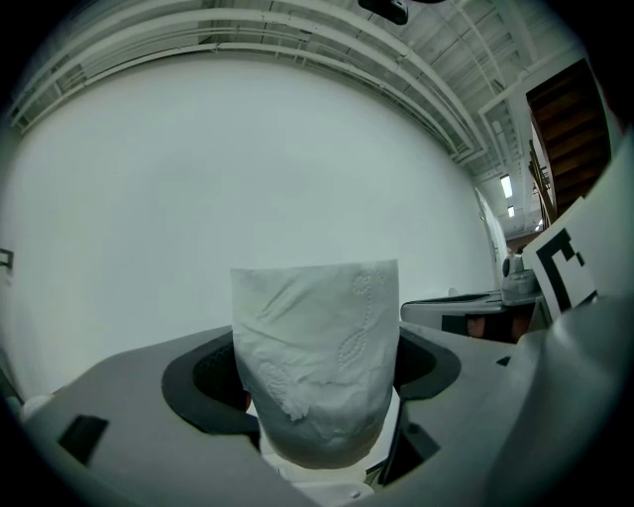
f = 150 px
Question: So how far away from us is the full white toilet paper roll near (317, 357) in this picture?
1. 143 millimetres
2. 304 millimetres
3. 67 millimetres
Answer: 3

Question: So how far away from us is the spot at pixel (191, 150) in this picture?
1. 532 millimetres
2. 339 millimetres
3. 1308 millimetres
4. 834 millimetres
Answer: 2

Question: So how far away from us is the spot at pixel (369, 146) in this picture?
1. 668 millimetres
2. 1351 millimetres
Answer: 1

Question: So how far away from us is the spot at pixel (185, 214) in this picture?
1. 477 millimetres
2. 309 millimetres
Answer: 2

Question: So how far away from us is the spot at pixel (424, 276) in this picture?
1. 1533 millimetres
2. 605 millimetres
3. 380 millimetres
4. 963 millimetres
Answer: 2

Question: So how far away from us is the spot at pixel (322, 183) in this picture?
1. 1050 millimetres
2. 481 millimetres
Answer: 2

